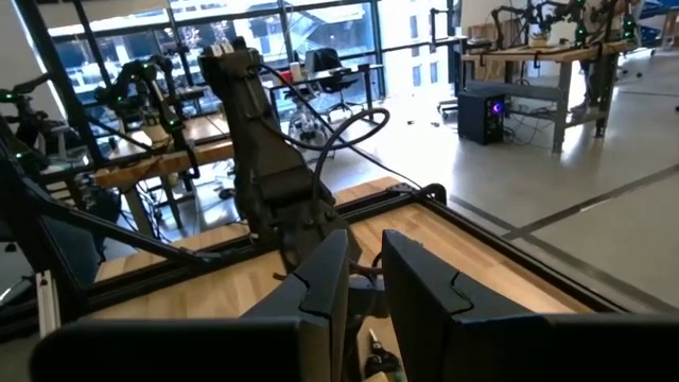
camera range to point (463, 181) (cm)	280
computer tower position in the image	(487, 115)
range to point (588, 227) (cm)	202
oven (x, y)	Can't see any oven.
